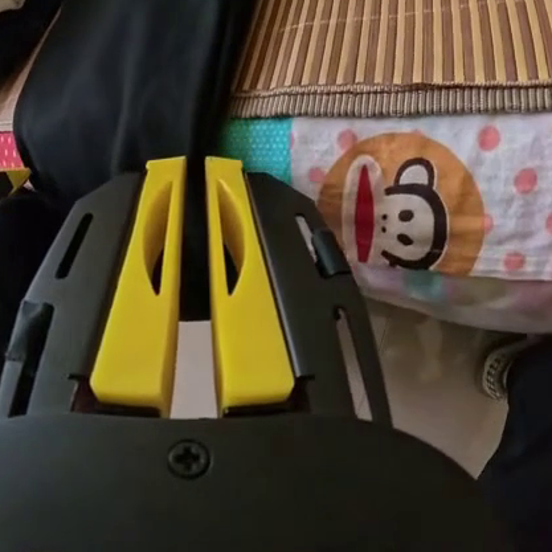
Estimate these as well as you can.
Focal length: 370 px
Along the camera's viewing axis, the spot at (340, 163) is 16.3 cm out.
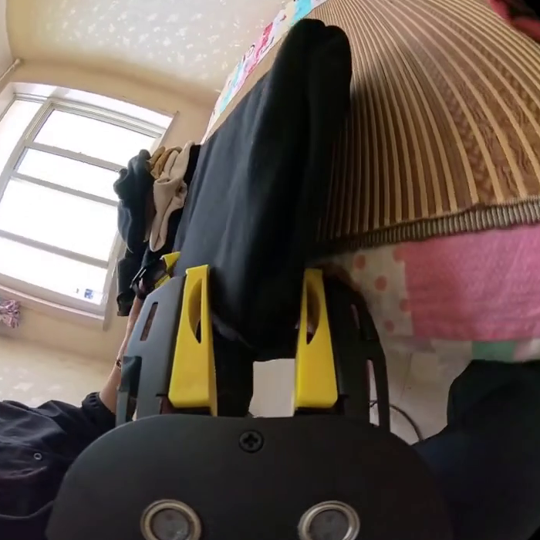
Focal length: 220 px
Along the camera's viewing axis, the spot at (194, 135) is 167.6 cm out.
